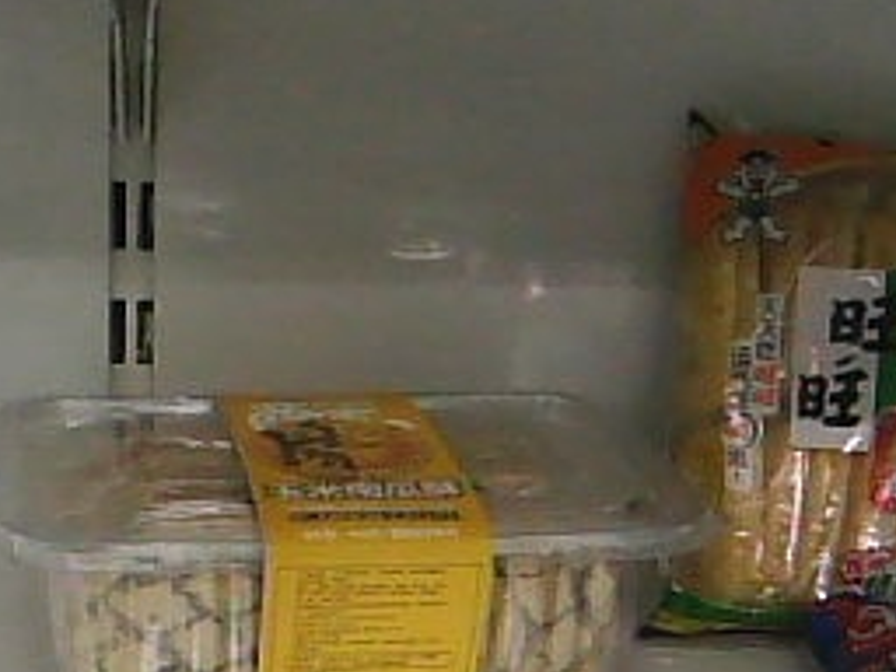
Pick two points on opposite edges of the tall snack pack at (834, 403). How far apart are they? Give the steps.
True span ≈ 17.6 cm
Endpoints: (820, 597), (853, 143)
Span in pixels = sqrt((853 - 820)^2 + (597 - 143)^2) = 455 px
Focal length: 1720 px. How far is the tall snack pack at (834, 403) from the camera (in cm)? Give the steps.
Distance = focal length * true span / span in pixels = 1720 * 17.6 / 455 = 66.5 cm
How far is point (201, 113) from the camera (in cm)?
68.2
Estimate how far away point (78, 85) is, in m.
0.675
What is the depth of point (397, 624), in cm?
54.3
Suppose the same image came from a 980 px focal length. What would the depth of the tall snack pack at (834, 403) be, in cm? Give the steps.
Distance = focal length * true span / span in pixels = 980 * 17.6 / 455 = 37.9 cm
